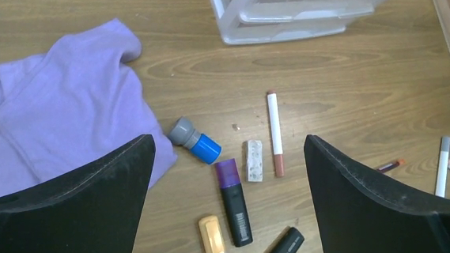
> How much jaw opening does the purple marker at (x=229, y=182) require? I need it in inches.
It measures about 1.0in.
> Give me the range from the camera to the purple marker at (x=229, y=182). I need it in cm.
Somewhere near 38.3cm.
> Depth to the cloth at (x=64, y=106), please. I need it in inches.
The cloth at (x=64, y=106) sits about 12.8in away.
